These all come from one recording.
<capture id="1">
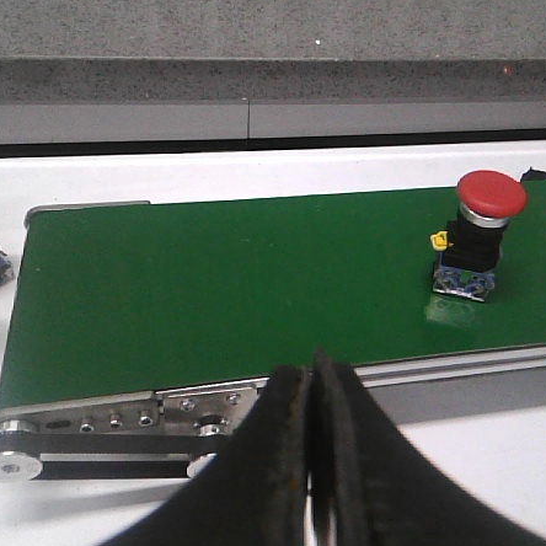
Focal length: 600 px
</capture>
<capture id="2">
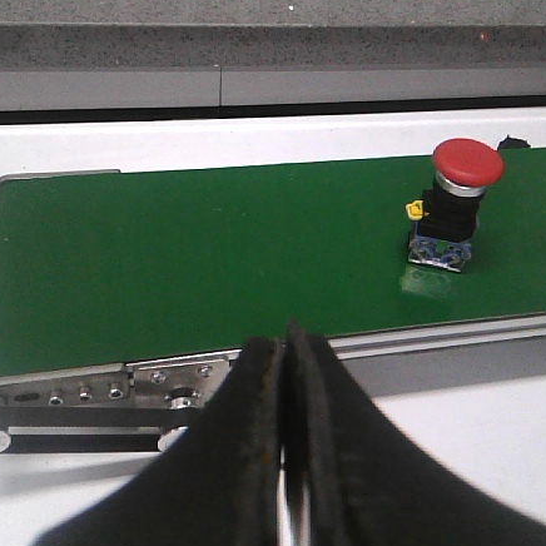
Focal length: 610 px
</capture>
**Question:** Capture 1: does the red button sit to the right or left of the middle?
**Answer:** Right.

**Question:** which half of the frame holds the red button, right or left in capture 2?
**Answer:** Right.

